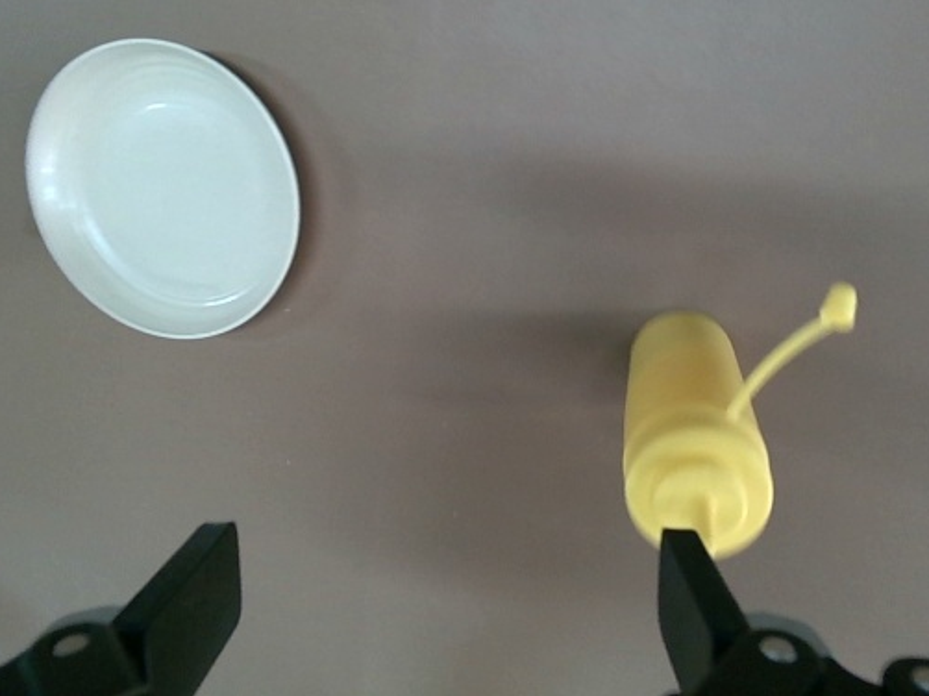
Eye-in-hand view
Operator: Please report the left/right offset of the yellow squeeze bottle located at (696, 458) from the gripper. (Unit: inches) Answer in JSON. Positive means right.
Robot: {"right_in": 4}
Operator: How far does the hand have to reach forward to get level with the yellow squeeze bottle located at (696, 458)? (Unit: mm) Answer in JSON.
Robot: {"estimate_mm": 126}
